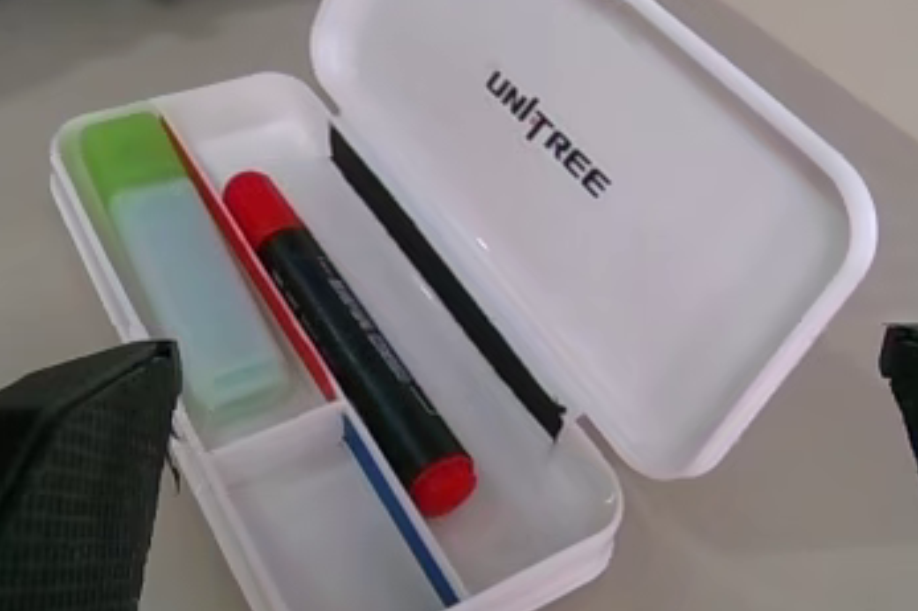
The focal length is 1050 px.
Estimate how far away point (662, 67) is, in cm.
23.9
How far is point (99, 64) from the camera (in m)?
0.380
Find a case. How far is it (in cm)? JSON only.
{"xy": [570, 210], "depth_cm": 27.0}
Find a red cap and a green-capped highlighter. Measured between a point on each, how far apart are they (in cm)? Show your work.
Red cap: pixel (260, 210), depth ≈ 30.2 cm
Green-capped highlighter: pixel (236, 374), depth ≈ 26.5 cm
Offset across the image ≈ 4.4 cm
Depth offset = 30.2 - 26.5 = 3.7 cm
Distance = √(offset across the image² + depth offset²) = √(4.4² + 3.7²) = 5.7 cm
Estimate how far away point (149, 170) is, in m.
0.308
